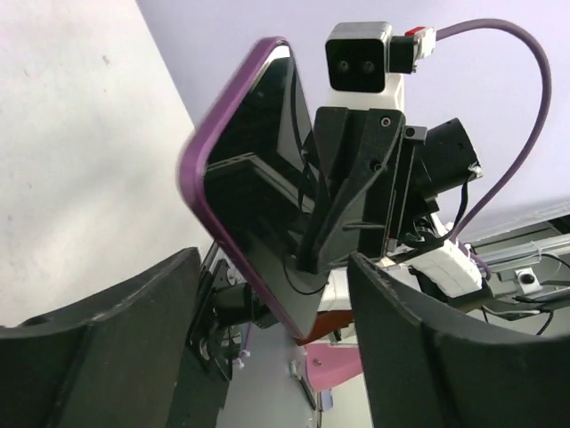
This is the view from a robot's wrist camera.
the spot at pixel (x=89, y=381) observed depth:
6.8cm
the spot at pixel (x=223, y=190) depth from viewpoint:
10.2cm
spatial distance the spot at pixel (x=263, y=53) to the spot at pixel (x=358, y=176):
11.7cm
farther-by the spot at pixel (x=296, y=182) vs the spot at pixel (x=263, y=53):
4.2cm
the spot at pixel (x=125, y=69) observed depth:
49.7cm
